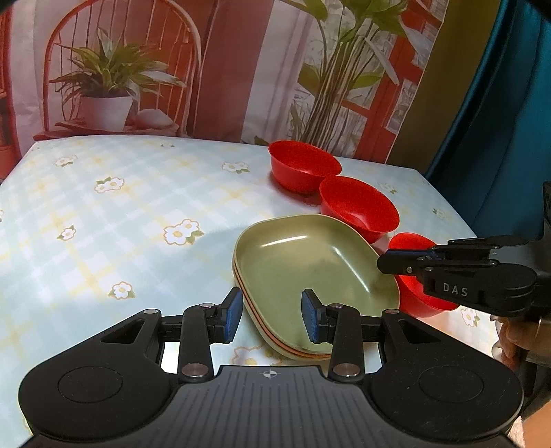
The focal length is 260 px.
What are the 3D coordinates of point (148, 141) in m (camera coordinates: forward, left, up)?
(0.430, 0.233, 0.176)

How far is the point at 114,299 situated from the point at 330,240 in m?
0.238

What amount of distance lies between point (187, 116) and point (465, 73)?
0.821 m

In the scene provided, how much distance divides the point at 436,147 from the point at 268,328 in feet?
2.733

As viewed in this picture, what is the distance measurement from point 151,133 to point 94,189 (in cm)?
28.0

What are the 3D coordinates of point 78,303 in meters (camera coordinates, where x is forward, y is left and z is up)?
(0.188, 0.183, -0.066)

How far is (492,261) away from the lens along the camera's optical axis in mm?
141

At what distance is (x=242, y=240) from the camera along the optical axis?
9.78 inches

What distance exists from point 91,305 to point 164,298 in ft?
0.249

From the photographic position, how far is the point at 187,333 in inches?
3.17

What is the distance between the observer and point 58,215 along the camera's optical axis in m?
0.251

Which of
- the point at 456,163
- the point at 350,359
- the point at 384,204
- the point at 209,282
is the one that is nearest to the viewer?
the point at 350,359

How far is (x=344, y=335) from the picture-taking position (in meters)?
0.079

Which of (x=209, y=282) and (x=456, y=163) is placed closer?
(x=209, y=282)

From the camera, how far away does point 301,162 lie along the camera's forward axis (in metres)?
0.436

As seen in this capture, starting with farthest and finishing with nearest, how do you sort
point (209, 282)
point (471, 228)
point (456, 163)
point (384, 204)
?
point (456, 163)
point (471, 228)
point (384, 204)
point (209, 282)

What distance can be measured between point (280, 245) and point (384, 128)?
19.81 inches

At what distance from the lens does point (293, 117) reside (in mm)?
552

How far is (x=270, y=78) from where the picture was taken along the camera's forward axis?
0.482m

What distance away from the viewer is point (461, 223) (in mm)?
485

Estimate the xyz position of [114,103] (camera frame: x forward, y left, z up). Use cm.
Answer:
(44.8, 35.1, 29.2)

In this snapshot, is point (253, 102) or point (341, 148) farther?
point (341, 148)

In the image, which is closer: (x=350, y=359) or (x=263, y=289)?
(x=350, y=359)
